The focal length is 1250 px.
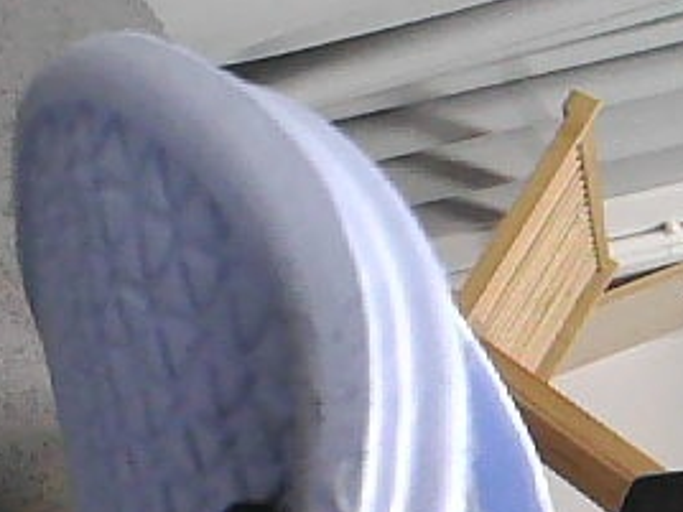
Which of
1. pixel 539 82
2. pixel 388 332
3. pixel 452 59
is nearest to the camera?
pixel 388 332

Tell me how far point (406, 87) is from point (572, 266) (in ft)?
0.871

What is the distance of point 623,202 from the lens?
1311 millimetres

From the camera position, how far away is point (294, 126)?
0.416 feet

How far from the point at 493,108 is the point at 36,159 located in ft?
3.070

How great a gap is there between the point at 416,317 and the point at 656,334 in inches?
69.63

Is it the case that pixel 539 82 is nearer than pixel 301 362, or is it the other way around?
pixel 301 362

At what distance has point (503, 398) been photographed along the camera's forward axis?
196mm

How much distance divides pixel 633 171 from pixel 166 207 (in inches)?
45.39

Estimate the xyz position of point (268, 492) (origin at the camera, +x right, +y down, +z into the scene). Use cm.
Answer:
(-0.7, 2.3, 12.3)

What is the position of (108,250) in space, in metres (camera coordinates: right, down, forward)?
(-0.028, -0.001, 0.152)

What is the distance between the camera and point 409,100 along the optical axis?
105.0 cm

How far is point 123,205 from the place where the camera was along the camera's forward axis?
145 mm

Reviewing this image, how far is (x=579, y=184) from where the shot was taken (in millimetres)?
1049

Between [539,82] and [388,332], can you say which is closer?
[388,332]

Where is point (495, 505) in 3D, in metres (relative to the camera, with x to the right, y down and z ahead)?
(0.025, 0.041, 0.204)

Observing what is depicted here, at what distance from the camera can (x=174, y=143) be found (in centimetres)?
13.2

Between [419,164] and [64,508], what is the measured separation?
68.4 centimetres

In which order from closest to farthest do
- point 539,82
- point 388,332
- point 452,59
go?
point 388,332 < point 452,59 < point 539,82

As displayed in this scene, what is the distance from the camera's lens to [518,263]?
97.7 cm

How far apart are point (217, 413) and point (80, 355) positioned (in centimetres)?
3.9

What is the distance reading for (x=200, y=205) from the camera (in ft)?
0.424
